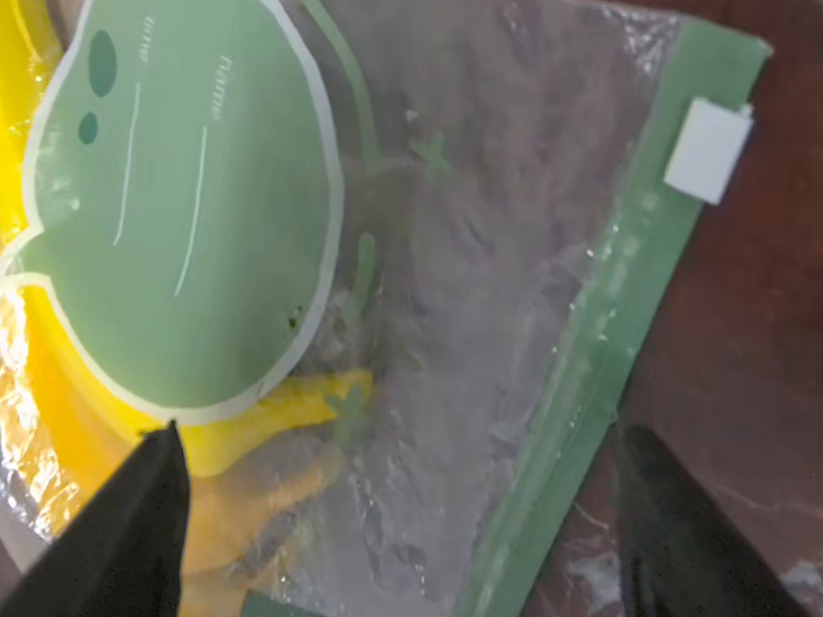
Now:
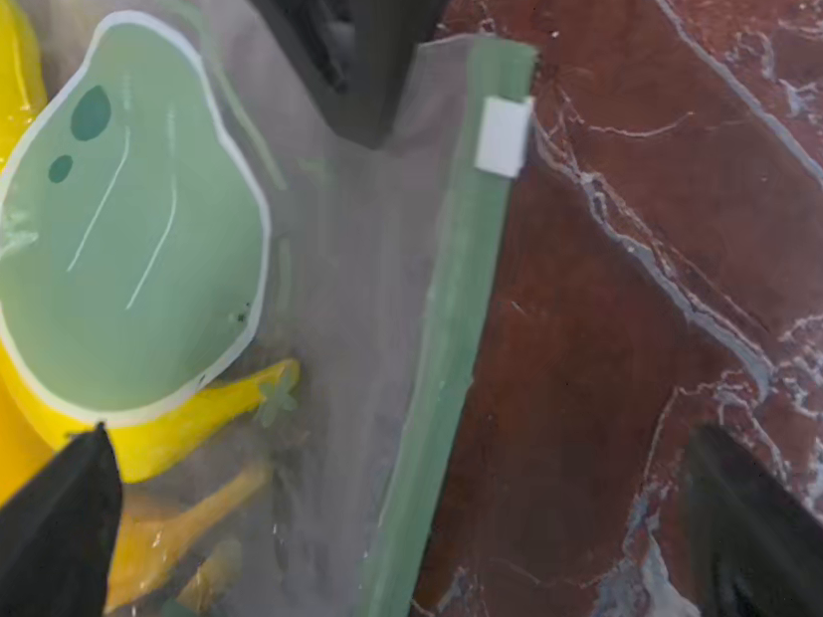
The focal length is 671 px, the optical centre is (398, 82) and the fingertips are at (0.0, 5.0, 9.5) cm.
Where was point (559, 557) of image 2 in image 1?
[784, 477]
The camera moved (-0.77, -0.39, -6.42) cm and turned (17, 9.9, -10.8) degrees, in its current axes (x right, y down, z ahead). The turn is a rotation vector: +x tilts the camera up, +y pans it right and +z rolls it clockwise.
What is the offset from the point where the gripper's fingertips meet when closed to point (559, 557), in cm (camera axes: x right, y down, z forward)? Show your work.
Match in image 1: (784, 477)
Lens distortion: small
Corrected for the turn = (784, 477) rotated by (-17, -9.9, 10.8) degrees = (611, 835)
Shift in y = 835 - 557 = 278 px
Pixels from centre = 835 - 82 = 753 px
Depth = (focal length * move down - pixels from centre * move ahead) / shift = (671 * (-0.39) - 753 * (-6.42)) / 278 = (-261.69 - (-4834.26)) / 278 = 4572.57 / 278 = 16.4 cm
Right of the camera ~ 3.9 cm
Down from the camera ~ 10.9 cm
Offset = (right, down, depth) - fingertips = (3.9, 10.9, 16.4) - (0.0, 5.0, 9.5) = (3.9, 5.9, 6.9) cm
Would closing now pinch that exact spot? no
